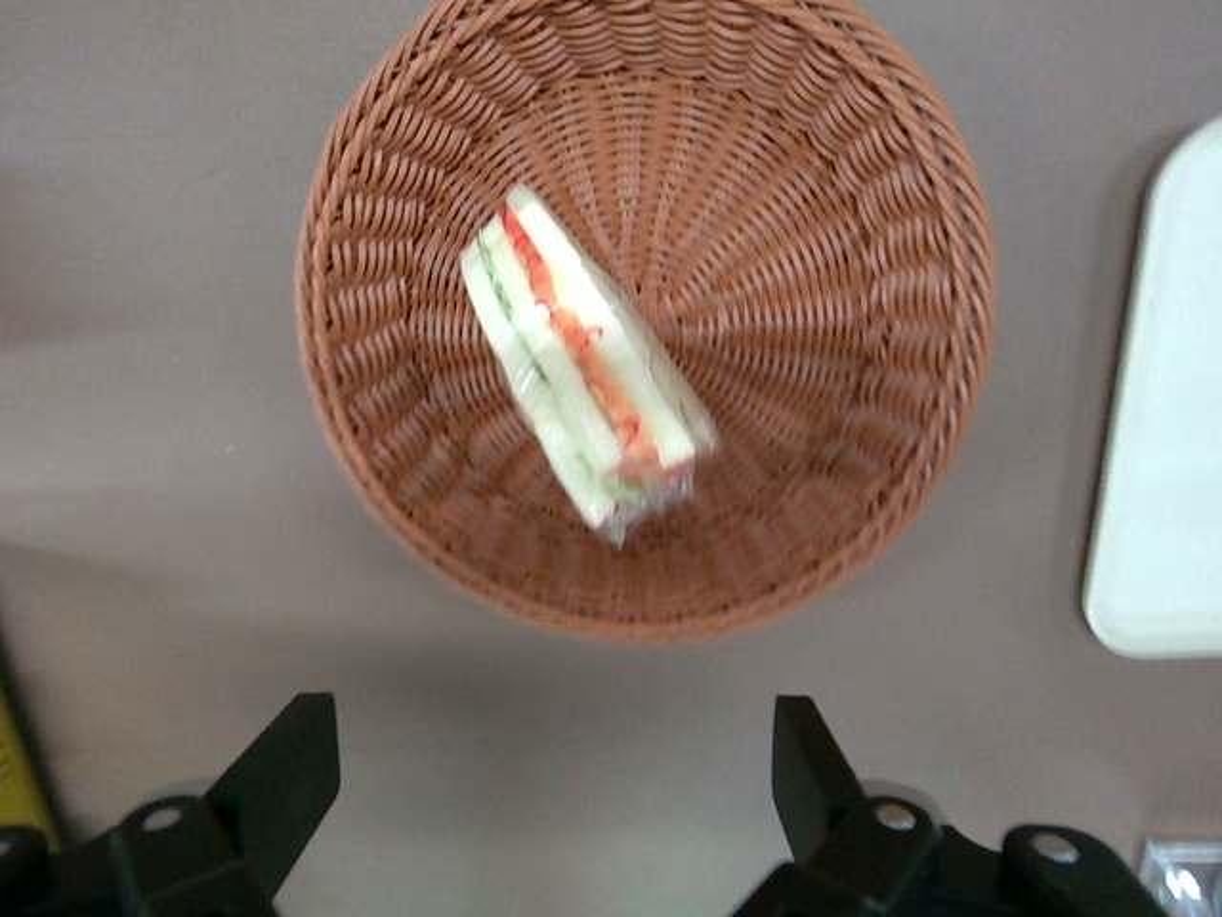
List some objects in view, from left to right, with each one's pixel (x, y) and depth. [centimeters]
1. wrapped sandwich: [615, 421], 26.0 cm
2. brown wicker basket: [793, 209], 32.7 cm
3. white plastic tray: [1154, 581], 39.3 cm

